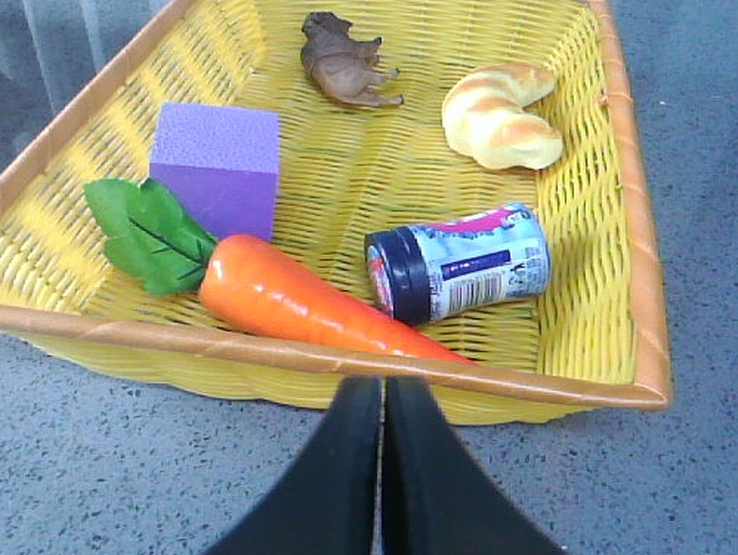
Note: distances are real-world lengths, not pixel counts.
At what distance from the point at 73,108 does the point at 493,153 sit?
0.234 meters

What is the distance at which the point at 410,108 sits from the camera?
1.679 ft

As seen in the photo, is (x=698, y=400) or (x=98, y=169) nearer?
(x=698, y=400)

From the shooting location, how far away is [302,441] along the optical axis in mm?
323

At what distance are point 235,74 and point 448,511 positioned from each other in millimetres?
481

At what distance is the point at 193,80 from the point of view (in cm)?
46.7

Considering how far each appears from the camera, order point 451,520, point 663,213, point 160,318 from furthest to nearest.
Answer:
1. point 663,213
2. point 160,318
3. point 451,520

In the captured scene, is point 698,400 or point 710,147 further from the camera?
point 710,147

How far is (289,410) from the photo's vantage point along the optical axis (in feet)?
1.096

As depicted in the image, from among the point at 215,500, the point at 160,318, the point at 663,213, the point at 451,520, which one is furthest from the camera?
the point at 663,213

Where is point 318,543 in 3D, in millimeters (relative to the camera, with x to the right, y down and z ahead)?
(-5, 25, 69)

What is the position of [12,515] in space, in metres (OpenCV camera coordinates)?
(-0.141, 0.094, 0.297)

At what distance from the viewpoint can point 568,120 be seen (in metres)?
0.452

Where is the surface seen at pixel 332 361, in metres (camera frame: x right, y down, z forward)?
(-0.013, 0.029, 0.253)

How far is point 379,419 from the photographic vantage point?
0.097 metres

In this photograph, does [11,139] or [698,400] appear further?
[11,139]

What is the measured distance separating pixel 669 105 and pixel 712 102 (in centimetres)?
3.5

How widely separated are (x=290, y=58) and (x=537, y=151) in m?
0.221

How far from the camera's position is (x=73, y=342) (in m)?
0.277

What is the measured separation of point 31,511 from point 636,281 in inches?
10.25

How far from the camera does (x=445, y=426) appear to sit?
0.095 metres

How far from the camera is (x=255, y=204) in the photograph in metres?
0.364

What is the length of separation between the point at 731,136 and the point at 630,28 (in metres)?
0.167
